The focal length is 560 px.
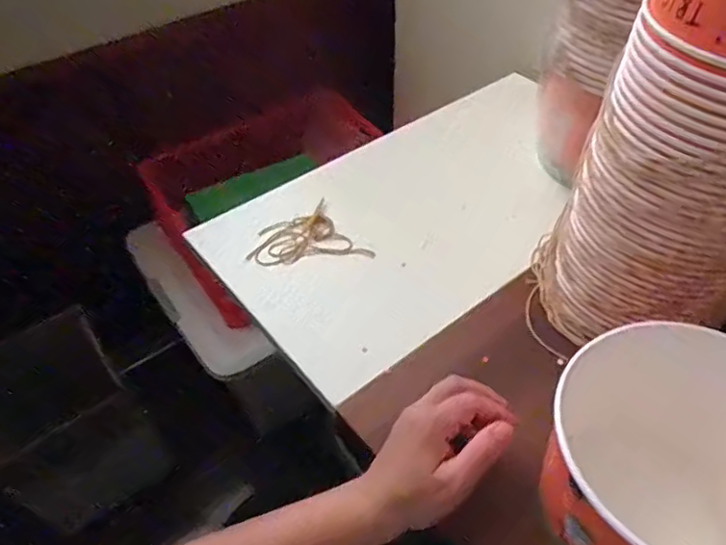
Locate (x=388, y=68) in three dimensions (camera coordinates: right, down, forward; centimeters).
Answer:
(5.8, -46.4, 127.6)

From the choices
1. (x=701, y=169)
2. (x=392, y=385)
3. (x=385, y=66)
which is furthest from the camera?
(x=385, y=66)

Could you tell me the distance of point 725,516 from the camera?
1.189ft

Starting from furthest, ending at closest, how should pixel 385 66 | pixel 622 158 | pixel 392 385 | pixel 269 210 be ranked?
pixel 385 66, pixel 269 210, pixel 392 385, pixel 622 158

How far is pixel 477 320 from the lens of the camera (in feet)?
1.784

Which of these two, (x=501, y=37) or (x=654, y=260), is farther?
(x=501, y=37)

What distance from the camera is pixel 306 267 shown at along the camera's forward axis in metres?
0.603

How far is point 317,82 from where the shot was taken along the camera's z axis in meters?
1.155

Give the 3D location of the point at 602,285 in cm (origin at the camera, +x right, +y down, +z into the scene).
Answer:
(21.1, 1.1, 49.3)

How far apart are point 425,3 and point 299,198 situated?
0.782 m

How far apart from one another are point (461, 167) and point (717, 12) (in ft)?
1.216

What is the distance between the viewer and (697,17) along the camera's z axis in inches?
13.46

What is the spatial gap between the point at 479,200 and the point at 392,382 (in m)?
0.272

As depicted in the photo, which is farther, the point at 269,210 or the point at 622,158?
the point at 269,210

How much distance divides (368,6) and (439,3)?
17.9 centimetres

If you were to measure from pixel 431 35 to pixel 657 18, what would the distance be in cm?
95.1

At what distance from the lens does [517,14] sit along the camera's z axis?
1247 millimetres

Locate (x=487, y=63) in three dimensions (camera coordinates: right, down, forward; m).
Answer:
(0.296, -0.497, 1.328)

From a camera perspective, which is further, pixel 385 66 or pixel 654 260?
pixel 385 66

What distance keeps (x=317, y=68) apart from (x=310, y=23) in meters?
0.101

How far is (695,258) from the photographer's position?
1.389 ft

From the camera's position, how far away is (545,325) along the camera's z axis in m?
0.547

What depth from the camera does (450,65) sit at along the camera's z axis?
1317mm
